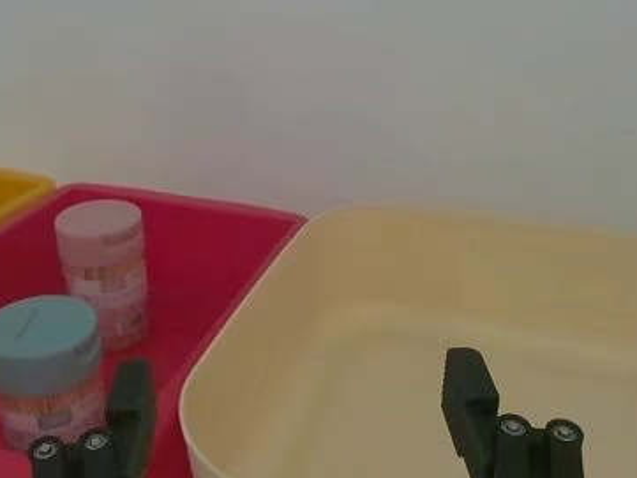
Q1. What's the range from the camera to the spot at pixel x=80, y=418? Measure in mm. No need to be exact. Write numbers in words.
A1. Two hundred ninety-four millimetres

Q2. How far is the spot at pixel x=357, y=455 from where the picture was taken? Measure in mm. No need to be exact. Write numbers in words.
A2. Three hundred forty-seven millimetres

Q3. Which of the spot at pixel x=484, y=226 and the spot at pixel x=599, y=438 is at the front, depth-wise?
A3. The spot at pixel x=599, y=438

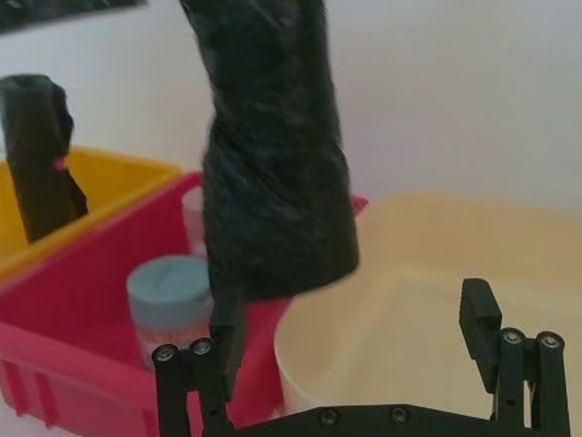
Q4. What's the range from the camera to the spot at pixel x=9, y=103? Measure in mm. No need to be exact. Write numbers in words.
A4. Four hundred ten millimetres

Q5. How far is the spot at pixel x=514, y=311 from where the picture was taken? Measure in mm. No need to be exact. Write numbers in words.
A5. Four hundred two millimetres

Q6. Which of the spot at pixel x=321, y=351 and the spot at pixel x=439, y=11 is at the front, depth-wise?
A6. The spot at pixel x=321, y=351

